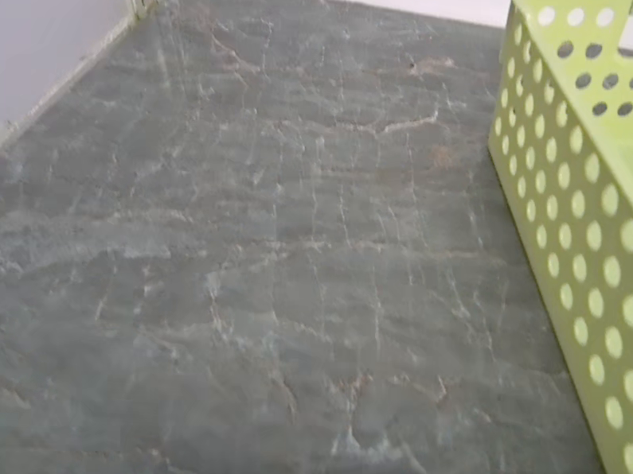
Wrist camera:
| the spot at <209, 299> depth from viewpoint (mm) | 228 |
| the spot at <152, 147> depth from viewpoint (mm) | 294 |
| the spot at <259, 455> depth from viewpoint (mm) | 185 |
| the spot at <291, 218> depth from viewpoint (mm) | 259 |
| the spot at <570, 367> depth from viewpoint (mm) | 198 |
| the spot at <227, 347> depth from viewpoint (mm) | 213 |
